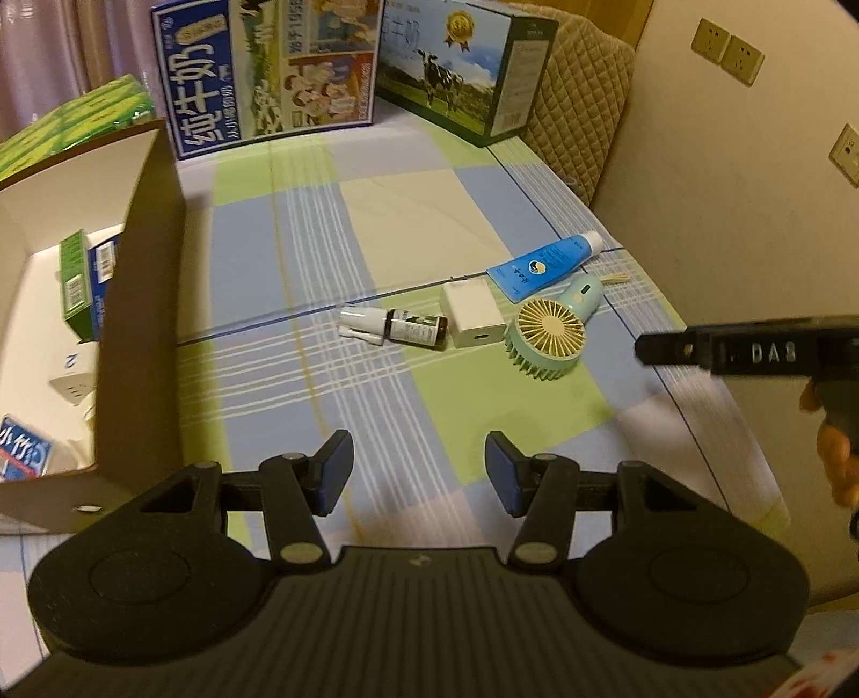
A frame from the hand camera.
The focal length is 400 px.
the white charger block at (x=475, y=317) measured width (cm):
4
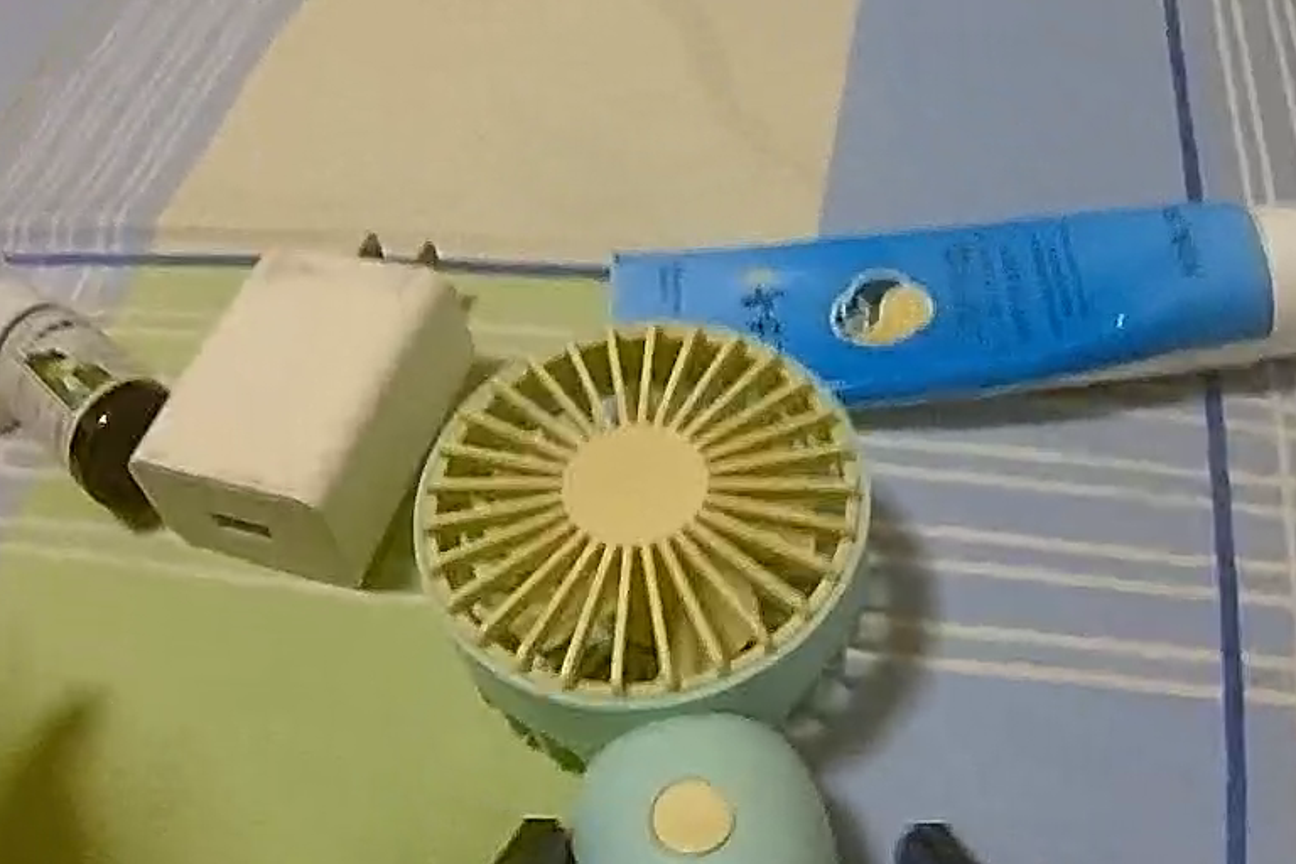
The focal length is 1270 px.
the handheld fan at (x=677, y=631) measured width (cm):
5
